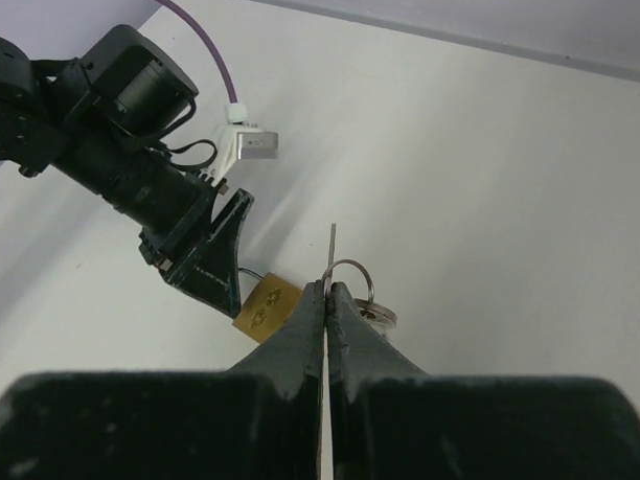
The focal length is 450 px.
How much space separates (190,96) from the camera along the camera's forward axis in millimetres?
327

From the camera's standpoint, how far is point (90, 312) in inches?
20.91

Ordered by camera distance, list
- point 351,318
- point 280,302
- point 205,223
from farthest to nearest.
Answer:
point 280,302, point 205,223, point 351,318

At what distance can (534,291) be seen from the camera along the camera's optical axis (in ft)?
1.345

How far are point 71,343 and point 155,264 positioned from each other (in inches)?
8.75

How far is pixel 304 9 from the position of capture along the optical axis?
28.07 inches

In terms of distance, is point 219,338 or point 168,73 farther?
point 219,338

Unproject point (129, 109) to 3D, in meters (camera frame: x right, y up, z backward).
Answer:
(-0.131, 0.090, -0.312)

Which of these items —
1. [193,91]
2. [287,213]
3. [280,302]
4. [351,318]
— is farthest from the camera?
[287,213]

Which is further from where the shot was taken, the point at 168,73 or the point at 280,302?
the point at 280,302

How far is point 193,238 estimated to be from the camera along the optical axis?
1.233 ft

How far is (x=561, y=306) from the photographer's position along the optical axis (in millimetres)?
398

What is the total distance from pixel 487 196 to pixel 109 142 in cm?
35.8

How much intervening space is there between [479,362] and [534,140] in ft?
0.835

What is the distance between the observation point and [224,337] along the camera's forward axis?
18.51 inches

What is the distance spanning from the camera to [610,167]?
449 mm

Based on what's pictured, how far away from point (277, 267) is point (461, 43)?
0.385 meters

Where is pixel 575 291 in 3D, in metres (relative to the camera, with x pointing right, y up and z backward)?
(0.231, -0.046, -0.401)

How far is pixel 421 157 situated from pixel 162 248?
0.302 metres

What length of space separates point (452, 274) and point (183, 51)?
1.874 ft

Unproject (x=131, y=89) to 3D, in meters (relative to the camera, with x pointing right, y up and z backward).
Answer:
(-0.128, 0.102, -0.309)

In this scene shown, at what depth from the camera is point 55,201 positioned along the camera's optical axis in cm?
64.1

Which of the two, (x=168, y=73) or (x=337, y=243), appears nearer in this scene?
(x=168, y=73)
